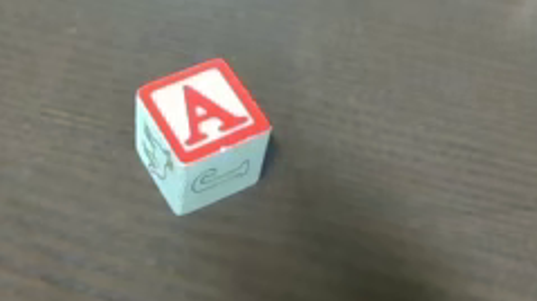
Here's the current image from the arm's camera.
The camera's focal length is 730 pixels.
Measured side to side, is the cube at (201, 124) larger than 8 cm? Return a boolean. False
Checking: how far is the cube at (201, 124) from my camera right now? 20.6 cm
